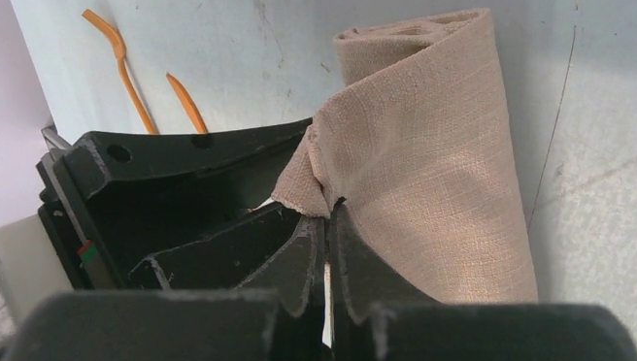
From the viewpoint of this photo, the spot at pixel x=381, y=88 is 13.6 centimeters away.
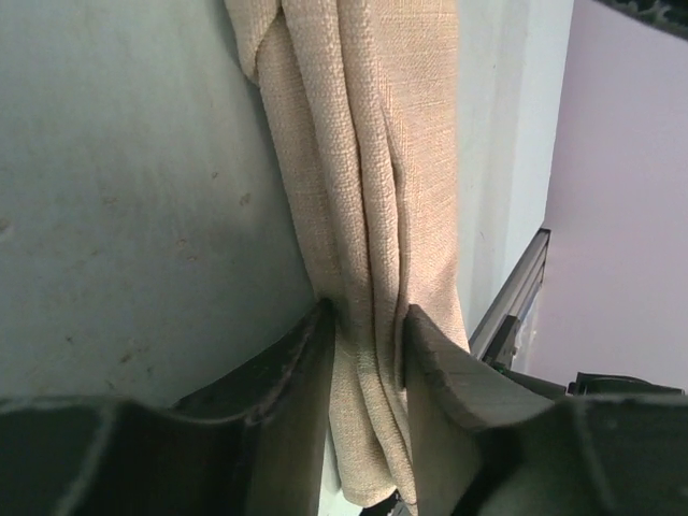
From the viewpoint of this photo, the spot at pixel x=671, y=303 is 56.7 centimeters away.
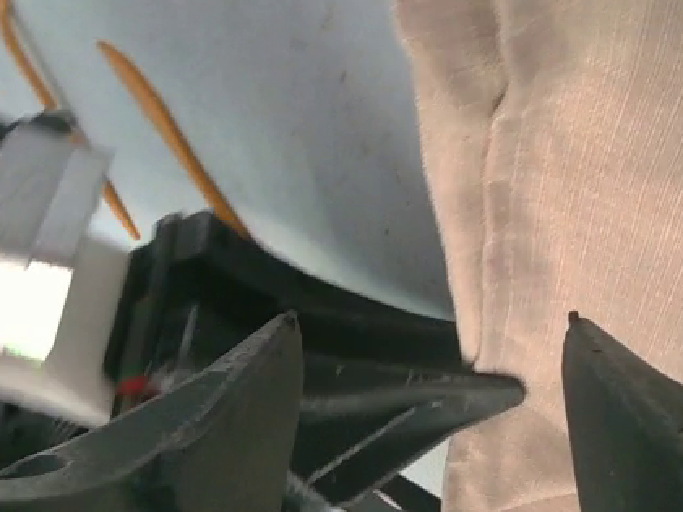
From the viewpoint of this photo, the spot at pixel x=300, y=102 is 26.4 centimeters away.
